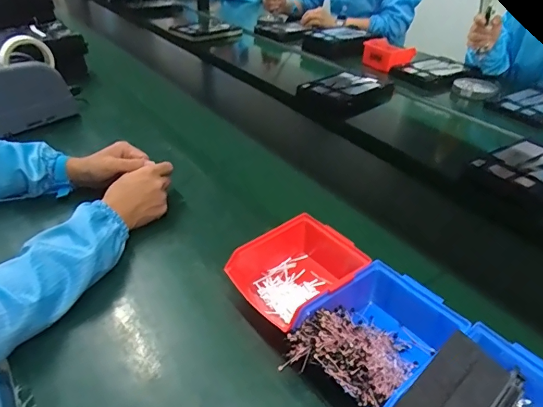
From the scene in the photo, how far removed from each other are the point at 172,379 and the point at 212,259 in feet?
0.618

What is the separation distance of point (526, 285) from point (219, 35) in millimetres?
1306

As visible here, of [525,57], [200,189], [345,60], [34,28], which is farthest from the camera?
[345,60]

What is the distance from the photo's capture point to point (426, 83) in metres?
1.201

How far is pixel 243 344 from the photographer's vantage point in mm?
471

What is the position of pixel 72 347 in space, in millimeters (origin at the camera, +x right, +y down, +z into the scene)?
(-223, 162, 466)

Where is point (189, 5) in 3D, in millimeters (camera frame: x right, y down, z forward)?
(-392, -950, 1999)

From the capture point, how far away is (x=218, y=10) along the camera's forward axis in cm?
222.6

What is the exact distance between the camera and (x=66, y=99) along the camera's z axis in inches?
36.21

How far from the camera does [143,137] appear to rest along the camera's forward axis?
2.900 feet

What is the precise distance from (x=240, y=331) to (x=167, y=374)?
0.311 feet

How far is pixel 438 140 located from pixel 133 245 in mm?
1069

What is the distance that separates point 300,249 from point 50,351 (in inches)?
12.80

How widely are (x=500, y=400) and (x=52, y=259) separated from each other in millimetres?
474

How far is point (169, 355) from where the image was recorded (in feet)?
1.494

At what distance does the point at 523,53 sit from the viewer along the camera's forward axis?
1235mm

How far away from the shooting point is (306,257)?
1.895 feet

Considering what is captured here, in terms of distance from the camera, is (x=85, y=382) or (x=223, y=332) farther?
(x=223, y=332)

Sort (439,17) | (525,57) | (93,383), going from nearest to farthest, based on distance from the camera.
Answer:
(93,383) → (525,57) → (439,17)

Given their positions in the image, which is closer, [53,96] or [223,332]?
[223,332]

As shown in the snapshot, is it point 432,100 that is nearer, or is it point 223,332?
point 223,332

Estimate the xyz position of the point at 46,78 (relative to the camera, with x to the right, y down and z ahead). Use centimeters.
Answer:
(-48.3, -26.7, 89.1)

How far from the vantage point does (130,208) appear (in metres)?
0.599
